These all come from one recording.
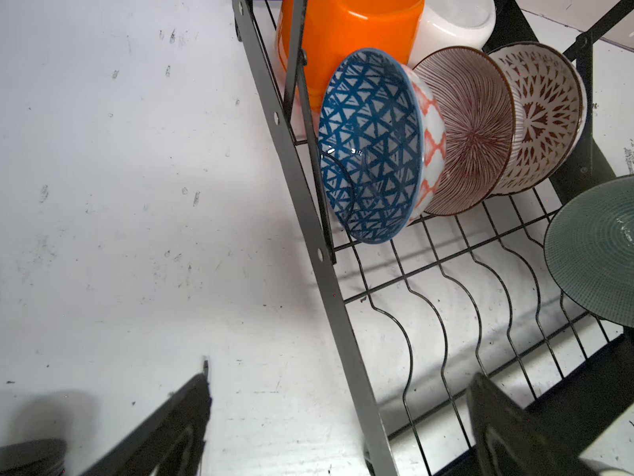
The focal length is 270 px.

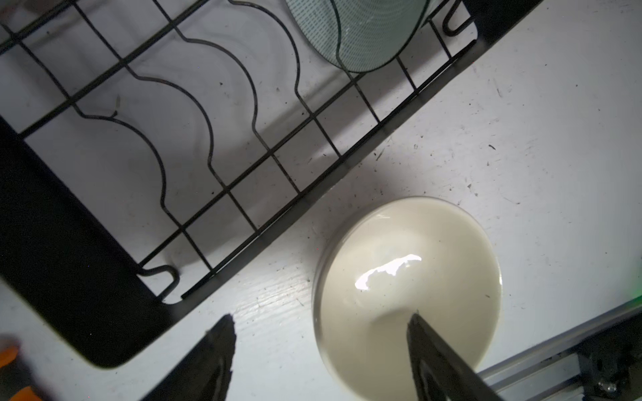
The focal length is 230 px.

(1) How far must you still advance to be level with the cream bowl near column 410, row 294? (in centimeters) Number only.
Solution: 6.2
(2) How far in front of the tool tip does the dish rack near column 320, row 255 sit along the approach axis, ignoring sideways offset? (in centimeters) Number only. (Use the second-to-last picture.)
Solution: 8.2
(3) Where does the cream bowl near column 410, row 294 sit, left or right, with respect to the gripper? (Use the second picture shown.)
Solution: right
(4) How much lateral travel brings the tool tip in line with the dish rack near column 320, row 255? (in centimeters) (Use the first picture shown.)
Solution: left by 0.9
